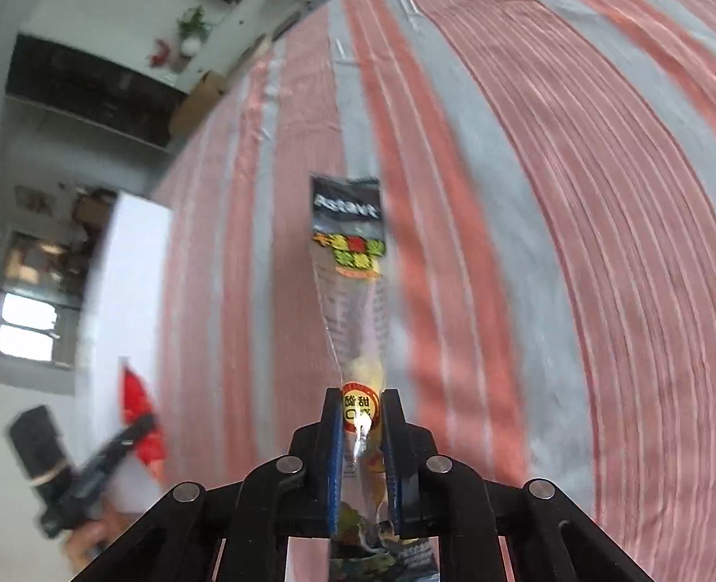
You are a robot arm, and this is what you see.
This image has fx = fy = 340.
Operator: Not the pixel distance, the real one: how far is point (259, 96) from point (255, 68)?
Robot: The 3D distance between point (259, 96) and point (255, 68) comes to 92 millimetres.
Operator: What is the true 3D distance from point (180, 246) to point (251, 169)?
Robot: The distance of point (180, 246) from point (251, 169) is about 113 millimetres.
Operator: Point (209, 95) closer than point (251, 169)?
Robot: no
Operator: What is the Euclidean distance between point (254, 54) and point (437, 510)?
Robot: A string stretched from point (254, 54) to point (437, 510) would measure 2730 millimetres.
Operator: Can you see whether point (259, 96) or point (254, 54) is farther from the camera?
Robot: Of the two, point (259, 96) and point (254, 54), the farther is point (254, 54).
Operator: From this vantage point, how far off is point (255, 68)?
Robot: Judging by eye, point (255, 68) is 299 millimetres from the camera.
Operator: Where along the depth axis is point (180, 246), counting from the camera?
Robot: The picture puts point (180, 246) at a depth of 272 millimetres.
